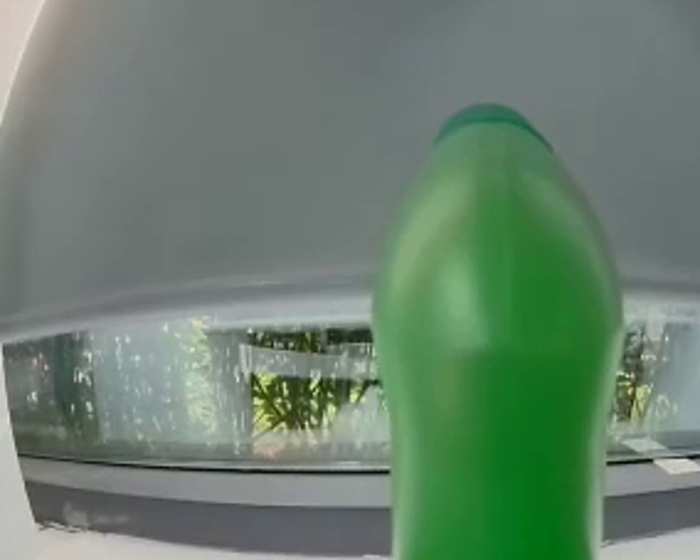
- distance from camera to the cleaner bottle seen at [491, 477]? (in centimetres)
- ~5.2 centimetres
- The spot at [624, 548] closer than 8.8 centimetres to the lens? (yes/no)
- no
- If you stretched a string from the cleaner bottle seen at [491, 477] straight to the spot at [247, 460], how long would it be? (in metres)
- ~0.378 metres
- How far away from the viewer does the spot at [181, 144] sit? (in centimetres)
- ~22.5 centimetres
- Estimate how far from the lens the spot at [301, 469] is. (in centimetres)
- ~33.9 centimetres
